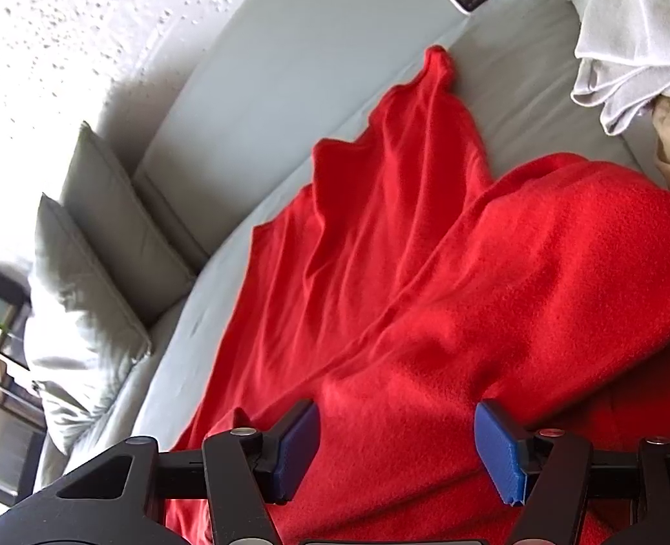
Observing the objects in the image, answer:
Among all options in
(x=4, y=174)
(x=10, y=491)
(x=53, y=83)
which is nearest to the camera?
(x=53, y=83)

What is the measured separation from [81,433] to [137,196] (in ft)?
2.595

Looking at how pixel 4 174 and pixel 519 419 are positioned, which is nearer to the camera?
pixel 519 419

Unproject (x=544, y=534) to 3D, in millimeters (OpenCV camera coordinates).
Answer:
(30, 38, 58)

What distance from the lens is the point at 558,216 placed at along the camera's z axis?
6.04 inches

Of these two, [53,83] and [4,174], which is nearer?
[53,83]

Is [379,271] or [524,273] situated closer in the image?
[524,273]

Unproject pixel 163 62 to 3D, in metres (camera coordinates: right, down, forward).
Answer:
(-0.360, -0.427, 0.876)

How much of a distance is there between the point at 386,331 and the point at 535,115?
17.2 centimetres

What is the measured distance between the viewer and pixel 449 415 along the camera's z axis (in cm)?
15.9

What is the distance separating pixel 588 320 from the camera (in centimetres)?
11.3

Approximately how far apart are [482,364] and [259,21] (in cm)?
68.6

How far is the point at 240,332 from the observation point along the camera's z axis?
485 mm

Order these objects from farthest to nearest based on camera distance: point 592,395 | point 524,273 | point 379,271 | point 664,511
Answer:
point 379,271 → point 524,273 → point 592,395 → point 664,511

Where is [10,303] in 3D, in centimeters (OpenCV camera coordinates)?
(-143.5, 10.6, 176.7)

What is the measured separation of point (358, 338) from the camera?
274mm

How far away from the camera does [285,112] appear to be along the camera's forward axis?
28.82 inches

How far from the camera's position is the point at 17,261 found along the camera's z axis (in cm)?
160.9

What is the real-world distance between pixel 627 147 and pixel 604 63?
0.262ft

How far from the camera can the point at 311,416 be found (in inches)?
5.02

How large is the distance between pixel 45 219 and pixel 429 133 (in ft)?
3.210

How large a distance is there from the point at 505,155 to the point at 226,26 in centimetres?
63.0

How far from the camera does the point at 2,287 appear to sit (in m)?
1.749
